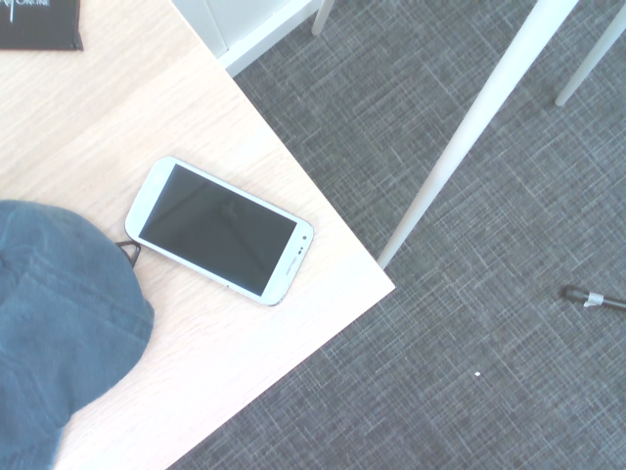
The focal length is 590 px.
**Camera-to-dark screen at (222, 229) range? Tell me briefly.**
The dark screen at (222, 229) sits about 43.2 centimeters away.

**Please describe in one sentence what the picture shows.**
A white smartphone and a blue cap rest on a light wooden table, with pale metal legs and a grey textured floor visible beside it.

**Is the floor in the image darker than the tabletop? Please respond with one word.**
Yes

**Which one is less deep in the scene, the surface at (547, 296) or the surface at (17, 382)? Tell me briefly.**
That would be the surface at (17, 382).

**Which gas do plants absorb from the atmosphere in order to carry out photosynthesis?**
Plants absorb carbon dioxide from the atmosphere for photosynthesis.

